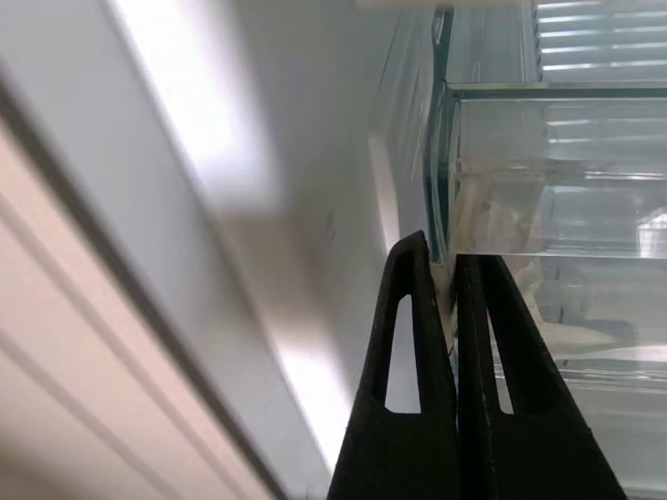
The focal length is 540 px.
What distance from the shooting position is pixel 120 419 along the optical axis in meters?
0.271

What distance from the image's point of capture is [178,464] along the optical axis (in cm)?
31.0

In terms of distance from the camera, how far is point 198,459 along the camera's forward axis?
0.300 meters

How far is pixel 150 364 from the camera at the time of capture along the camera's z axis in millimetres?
228

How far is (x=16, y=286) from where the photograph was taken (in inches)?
7.83

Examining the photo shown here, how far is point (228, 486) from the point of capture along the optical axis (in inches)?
12.90
